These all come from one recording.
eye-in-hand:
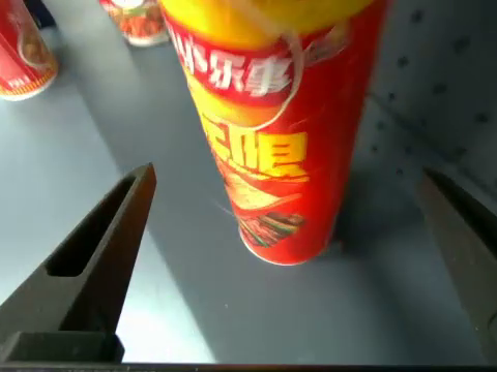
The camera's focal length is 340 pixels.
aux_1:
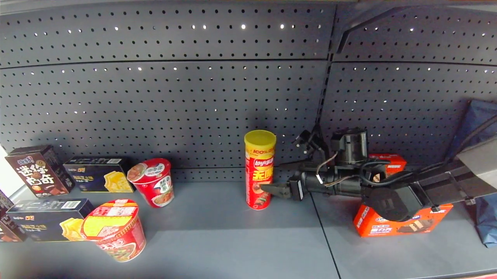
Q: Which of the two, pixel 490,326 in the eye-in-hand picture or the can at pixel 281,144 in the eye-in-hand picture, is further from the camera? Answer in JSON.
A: {"value": "can at pixel 281,144 in the eye-in-hand picture"}
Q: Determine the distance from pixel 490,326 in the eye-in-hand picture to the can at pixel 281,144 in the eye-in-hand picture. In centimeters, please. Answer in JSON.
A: {"value_cm": 7.5}
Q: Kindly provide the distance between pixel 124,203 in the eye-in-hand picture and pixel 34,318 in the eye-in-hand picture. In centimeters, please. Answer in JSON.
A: {"value_cm": 3.7}
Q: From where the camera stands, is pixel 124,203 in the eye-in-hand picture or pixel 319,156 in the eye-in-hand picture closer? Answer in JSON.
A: {"value": "pixel 124,203 in the eye-in-hand picture"}
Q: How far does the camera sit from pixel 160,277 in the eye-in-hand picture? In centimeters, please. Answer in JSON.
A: {"value_cm": 23.9}
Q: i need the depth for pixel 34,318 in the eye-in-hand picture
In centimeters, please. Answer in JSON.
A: {"value_cm": 6.7}
